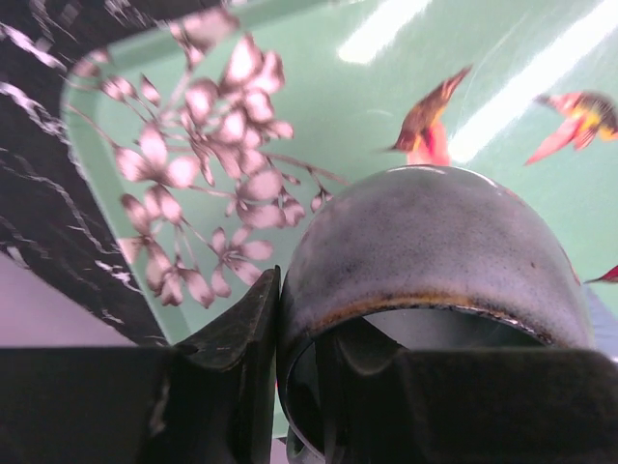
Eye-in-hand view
**Which is at a greater distance from the camera, the surface at [549, 73] or the surface at [422, 182]?**
the surface at [549, 73]

**Need depth of the surface at [429, 176] from the camera. Measure in millimeters.**
116mm

**Which is at less depth: the surface at [56, 315] or the surface at [522, 224]?**
the surface at [522, 224]

**Which one's further back, the surface at [497, 277] or the surface at [200, 320]?**
the surface at [200, 320]

